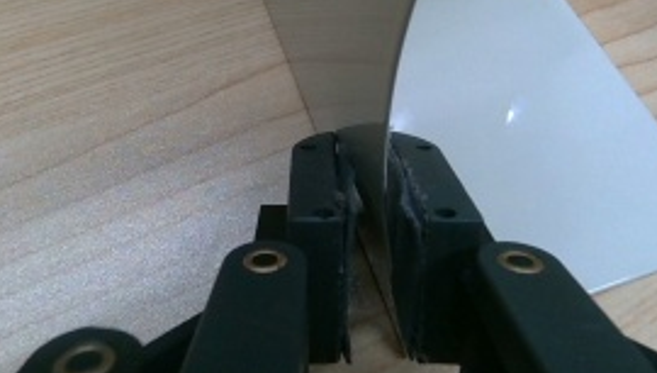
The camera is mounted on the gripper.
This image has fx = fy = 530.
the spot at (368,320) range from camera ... 4.2 inches
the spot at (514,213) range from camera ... 4.7 inches
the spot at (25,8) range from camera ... 5.2 inches
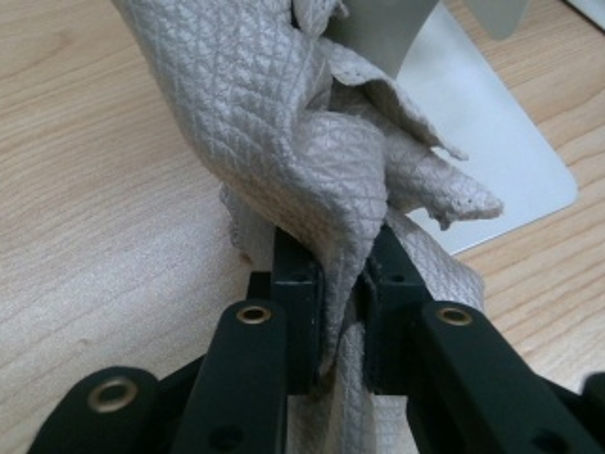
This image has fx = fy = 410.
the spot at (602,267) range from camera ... 5.5 inches
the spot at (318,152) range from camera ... 3.0 inches
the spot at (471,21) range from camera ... 7.2 inches
